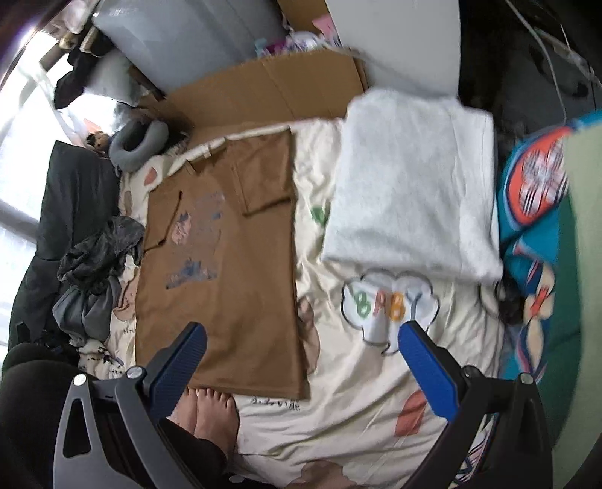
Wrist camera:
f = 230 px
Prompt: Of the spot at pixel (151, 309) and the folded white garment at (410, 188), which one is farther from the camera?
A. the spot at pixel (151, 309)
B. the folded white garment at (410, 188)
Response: A

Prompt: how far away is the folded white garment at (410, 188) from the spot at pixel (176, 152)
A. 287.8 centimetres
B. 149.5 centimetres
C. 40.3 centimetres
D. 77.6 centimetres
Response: D

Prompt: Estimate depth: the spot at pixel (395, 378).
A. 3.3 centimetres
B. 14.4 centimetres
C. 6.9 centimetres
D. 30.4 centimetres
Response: D

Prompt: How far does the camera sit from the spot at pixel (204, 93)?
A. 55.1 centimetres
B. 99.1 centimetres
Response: A

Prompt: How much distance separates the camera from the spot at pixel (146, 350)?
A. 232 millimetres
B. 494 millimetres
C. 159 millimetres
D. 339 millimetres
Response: B

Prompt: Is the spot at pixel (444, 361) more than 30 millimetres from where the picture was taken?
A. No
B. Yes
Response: B

